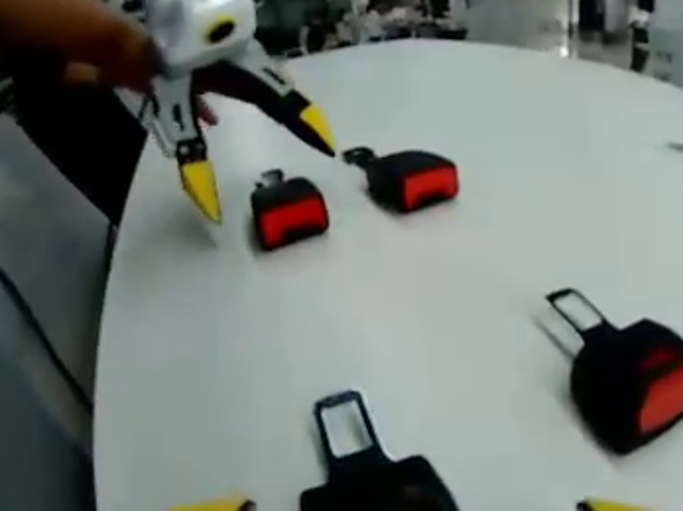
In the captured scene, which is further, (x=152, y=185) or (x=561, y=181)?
(x=152, y=185)

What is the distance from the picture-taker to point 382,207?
314 mm

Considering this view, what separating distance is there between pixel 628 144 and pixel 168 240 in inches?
19.41

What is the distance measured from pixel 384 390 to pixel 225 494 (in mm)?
82

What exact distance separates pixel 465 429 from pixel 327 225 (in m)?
0.178

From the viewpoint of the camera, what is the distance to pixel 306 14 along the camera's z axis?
5349mm

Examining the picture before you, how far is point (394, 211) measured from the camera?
30.6 centimetres

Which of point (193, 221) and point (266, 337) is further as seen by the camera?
point (193, 221)

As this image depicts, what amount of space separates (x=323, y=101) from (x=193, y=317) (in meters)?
0.552

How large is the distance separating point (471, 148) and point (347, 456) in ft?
1.136

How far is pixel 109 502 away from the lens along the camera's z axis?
0.472 ft

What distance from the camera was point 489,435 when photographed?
143 millimetres

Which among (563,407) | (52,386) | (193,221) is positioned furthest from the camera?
(193,221)

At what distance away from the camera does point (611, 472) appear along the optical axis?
115 mm

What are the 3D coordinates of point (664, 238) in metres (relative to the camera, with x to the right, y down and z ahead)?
(0.223, -0.022, 0.229)

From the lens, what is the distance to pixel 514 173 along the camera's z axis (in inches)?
13.23

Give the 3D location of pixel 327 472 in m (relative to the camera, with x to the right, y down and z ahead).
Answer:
(-0.007, 0.082, 0.143)

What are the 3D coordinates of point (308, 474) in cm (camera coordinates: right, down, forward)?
(-1.5, 8.3, 14.4)

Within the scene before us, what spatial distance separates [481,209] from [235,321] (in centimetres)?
18.6

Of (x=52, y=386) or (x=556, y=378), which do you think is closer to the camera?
(x=556, y=378)

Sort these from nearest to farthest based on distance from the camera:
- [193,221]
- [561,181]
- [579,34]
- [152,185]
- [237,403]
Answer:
[237,403]
[561,181]
[193,221]
[152,185]
[579,34]

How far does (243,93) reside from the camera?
32.7 cm

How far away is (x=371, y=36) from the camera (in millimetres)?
5380
